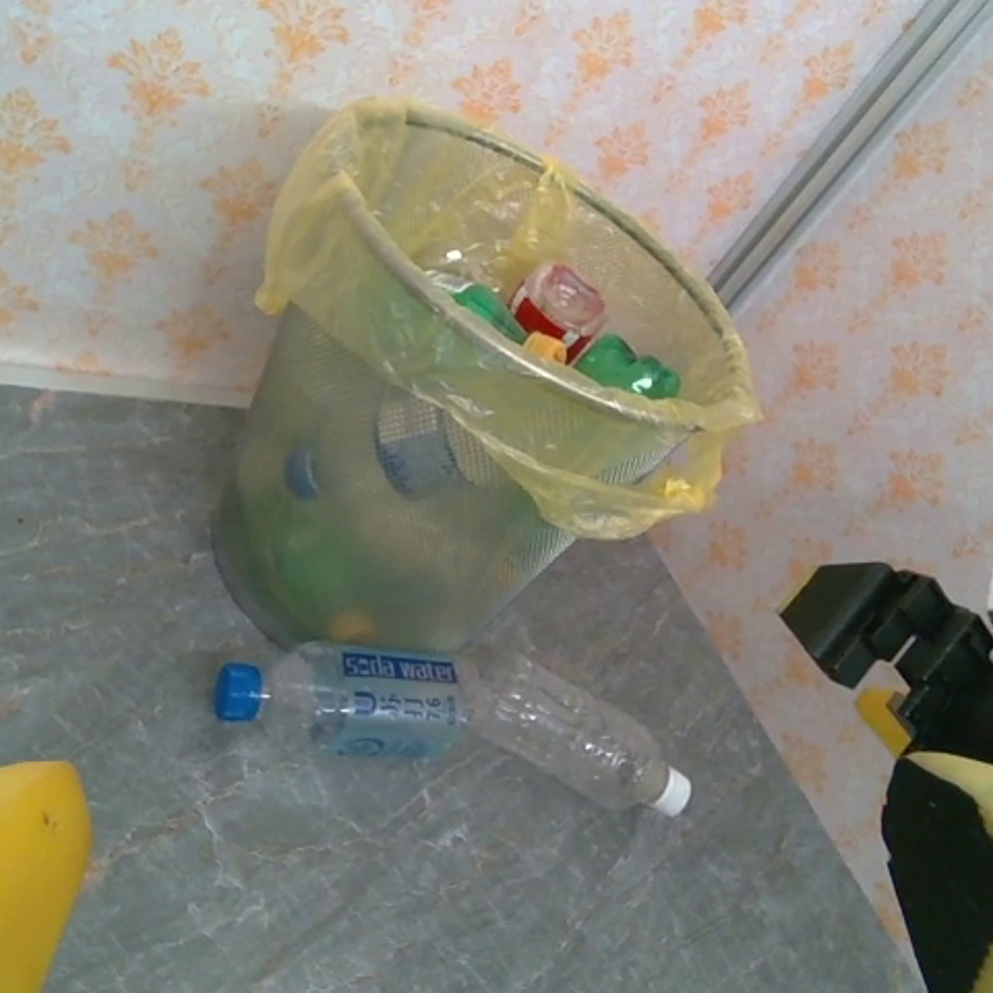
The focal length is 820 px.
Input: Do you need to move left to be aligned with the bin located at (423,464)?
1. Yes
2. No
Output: 1
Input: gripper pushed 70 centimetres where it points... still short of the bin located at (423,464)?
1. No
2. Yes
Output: 1
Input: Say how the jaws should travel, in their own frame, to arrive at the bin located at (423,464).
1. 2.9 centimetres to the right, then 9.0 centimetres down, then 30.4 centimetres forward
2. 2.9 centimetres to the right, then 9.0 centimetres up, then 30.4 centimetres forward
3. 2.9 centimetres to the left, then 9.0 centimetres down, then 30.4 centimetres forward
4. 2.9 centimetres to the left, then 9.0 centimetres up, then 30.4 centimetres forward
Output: 3
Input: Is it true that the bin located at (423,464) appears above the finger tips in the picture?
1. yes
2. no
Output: 1
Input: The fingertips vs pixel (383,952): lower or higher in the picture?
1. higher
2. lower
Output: 1
